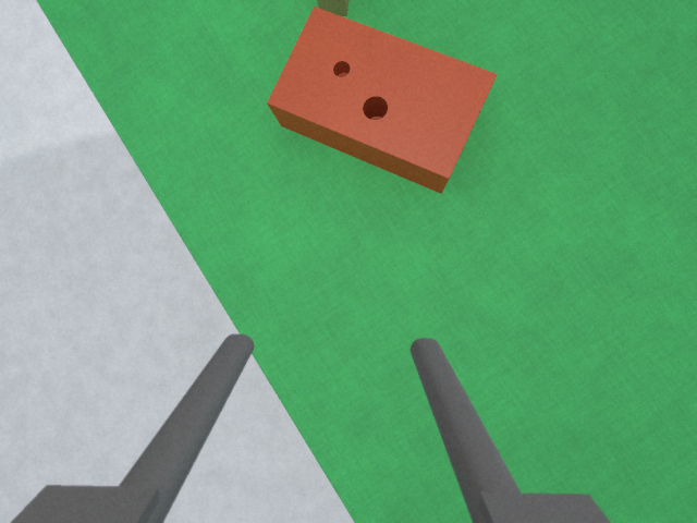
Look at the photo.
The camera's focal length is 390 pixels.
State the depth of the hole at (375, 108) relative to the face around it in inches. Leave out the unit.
1.5

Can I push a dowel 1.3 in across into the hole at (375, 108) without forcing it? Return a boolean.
false

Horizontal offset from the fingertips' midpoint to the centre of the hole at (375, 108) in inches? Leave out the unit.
7.2

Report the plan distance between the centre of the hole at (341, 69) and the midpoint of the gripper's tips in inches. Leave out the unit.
8.7

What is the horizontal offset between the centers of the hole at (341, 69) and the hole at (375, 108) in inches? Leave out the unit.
1.9

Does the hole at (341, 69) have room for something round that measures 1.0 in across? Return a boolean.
false

